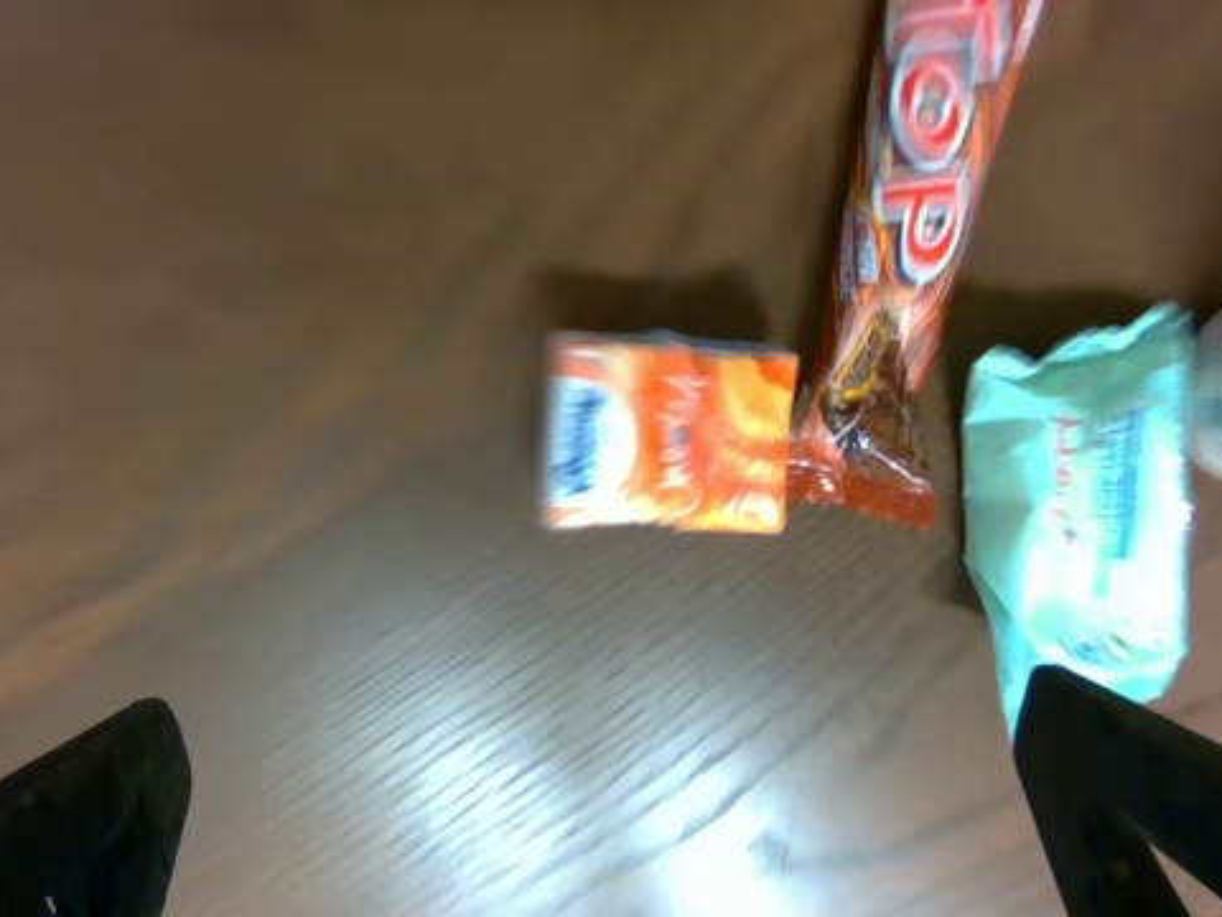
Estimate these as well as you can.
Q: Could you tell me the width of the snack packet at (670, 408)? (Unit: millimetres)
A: ~72 mm
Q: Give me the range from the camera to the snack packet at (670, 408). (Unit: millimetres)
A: ~250 mm
